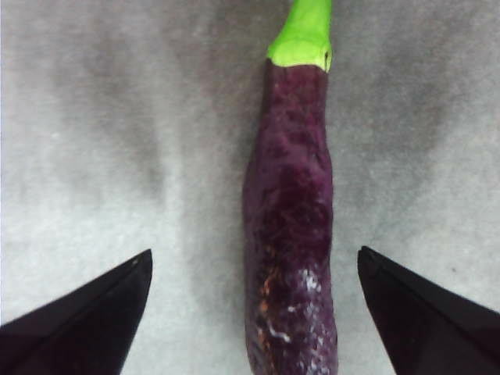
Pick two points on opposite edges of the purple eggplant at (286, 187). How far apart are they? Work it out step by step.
Actual span ~ 3.4 cm
Edge pixels: (243, 188), (332, 187)
Apparent span = sqrt((332 - 243)**2 + (188 - 187)**2) = 89 px
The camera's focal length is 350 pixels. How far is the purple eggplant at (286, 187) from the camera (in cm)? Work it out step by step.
Depth = focal length * actual span / apparent span = 350 * 3.4 / 89 = 13.4 cm
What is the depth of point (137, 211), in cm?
16.0
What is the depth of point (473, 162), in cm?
16.1
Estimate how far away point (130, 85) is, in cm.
14.3
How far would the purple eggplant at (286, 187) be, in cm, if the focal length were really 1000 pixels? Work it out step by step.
Depth = focal length * actual span / apparent span = 1000 * 3.4 / 89 = 38.2 cm
